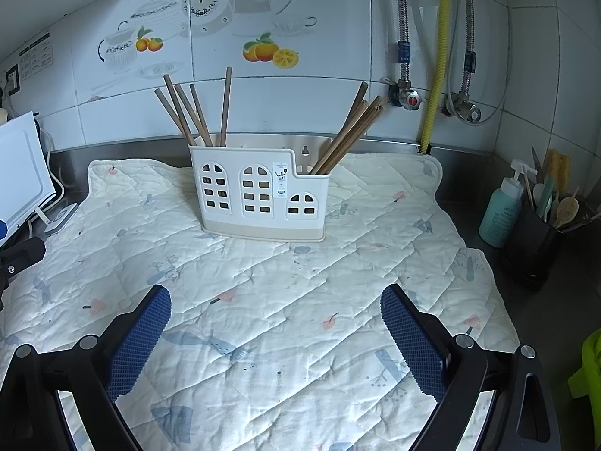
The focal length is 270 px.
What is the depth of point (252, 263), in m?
0.354
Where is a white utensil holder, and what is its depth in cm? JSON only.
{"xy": [256, 191], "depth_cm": 35.7}
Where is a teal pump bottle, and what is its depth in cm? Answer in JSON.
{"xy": [491, 230], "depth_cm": 36.0}
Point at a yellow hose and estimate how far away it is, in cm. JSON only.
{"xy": [436, 92], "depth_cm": 38.8}
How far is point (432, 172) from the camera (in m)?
0.457
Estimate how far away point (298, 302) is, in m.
0.298
